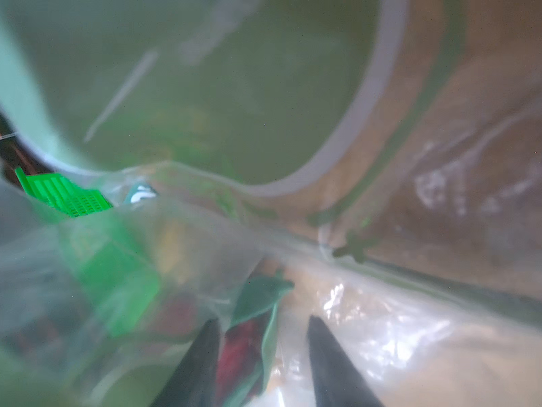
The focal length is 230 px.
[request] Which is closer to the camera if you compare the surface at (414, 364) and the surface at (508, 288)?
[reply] The surface at (508, 288).
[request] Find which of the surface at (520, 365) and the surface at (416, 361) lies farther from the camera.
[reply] The surface at (416, 361).
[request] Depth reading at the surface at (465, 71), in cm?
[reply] About 6.5 centimetres.
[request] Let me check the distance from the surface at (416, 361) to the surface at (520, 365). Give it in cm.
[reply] About 3.8 centimetres.
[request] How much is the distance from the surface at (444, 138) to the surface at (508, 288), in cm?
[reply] About 5.1 centimetres.
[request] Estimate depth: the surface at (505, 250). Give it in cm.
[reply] About 7.6 centimetres.
